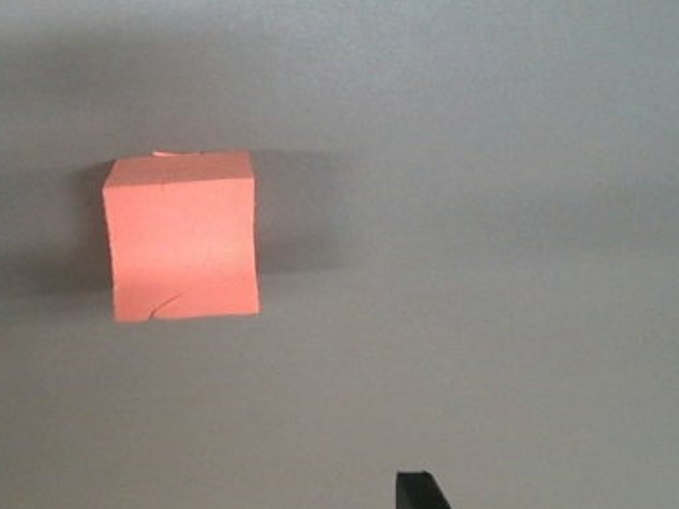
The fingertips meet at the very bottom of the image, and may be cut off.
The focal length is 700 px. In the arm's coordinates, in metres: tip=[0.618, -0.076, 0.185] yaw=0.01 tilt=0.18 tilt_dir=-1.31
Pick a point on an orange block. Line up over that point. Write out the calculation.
Orange block: at (181, 208)
Spot straight below the gripper: (195, 288)
Error right in the image: about -0.005 m
Error up in the image: about 0.034 m
Image right, in the arm's axes = (cos(yaw), sin(yaw)) = (cos(0.01), sin(0.01)) = (1.000, 0.010)
Image up, in the arm's axes = (-sin(yaw), cos(yaw)) = (-0.010, 1.000)
Move = error right * image right + error up * image up = -0.005 * (1.000, 0.010) + 0.034 * (-0.010, 1.000) = (-0.005, 0.034) m
Target = tip + move = (0.618, -0.076) + (-0.005, 0.034) = (0.613, -0.042) m
Length of the move = sqrt((-0.005)^2 + 0.034^2) = 0.034 m
Lined up to begin with (within 0.02 m)? 0.034 >= 0.02, so no
